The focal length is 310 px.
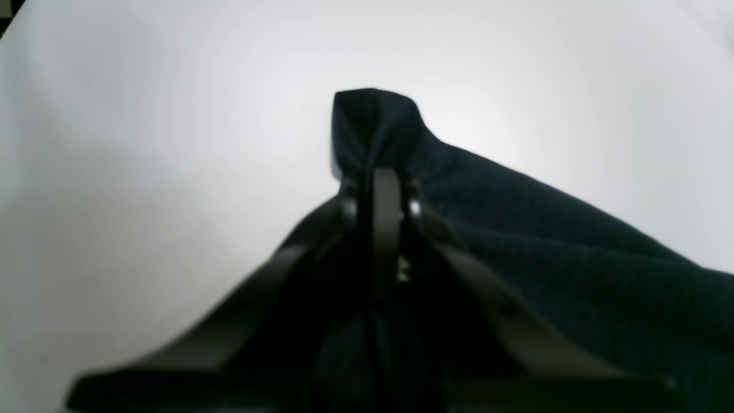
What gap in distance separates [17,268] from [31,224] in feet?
0.064

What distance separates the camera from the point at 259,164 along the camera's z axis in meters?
0.140

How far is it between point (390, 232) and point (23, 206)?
16.8 centimetres

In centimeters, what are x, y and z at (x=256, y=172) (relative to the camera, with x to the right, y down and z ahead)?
(-5.2, -1.6, 13.9)

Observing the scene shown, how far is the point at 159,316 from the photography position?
12.5cm

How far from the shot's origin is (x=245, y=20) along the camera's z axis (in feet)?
0.522

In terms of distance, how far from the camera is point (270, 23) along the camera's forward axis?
159 millimetres

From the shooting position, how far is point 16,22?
15.2cm

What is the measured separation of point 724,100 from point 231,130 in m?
0.239

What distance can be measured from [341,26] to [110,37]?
0.117m

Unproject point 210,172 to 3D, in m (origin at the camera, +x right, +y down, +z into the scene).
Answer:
(-0.073, -0.017, 0.140)

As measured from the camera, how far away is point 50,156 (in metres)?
0.142

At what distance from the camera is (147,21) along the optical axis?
0.520 ft

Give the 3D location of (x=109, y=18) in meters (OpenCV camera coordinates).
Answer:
(-0.137, -0.100, 0.159)

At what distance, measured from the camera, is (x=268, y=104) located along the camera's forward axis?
0.148m

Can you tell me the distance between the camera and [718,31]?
0.512ft
